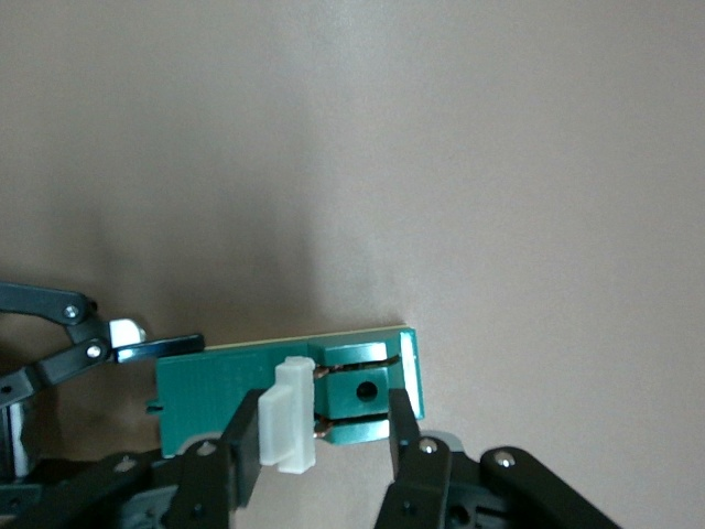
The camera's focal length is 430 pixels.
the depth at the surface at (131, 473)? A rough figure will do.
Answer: I'd estimate 0.11 m.
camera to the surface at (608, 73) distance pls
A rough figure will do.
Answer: I'd estimate 0.25 m.
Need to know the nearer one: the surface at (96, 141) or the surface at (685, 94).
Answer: The surface at (96, 141) sits closer.
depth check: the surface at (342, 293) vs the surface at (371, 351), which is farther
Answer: That's the surface at (342, 293).
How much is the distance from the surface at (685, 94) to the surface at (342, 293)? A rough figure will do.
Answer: ~0.24 m
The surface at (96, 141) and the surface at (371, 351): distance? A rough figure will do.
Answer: Straight line: 0.17 m.
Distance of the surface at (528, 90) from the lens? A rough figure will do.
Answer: The depth is 0.24 m.
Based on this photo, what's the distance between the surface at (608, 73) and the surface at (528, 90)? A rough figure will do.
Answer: The distance is about 0.05 m.
